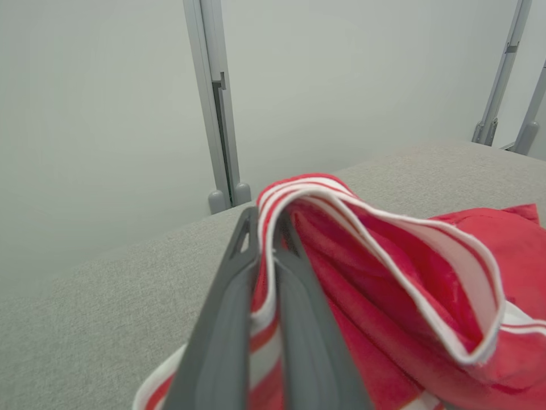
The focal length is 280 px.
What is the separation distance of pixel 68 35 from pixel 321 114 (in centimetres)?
53.9

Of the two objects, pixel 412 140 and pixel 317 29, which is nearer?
pixel 317 29

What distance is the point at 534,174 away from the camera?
43.1 cm

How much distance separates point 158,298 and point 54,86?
418 millimetres

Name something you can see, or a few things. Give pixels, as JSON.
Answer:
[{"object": "garment", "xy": [534, 285]}]

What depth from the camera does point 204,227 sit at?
37.0cm

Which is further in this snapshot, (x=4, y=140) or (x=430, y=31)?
(x=430, y=31)

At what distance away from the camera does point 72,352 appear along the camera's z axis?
22.7 centimetres

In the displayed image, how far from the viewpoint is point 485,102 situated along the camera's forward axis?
1.020 metres

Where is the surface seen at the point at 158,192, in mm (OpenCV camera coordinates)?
(-251, -27, 615)

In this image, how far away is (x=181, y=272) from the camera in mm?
297

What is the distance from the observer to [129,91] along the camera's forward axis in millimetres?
500

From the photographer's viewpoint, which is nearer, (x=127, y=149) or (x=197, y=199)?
(x=127, y=149)

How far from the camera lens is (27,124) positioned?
450 mm

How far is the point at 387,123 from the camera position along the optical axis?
0.839 metres

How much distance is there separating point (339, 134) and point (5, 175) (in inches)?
28.93

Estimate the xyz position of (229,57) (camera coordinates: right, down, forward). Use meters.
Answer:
(-0.086, -0.296, 0.553)

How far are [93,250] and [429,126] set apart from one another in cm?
104.2
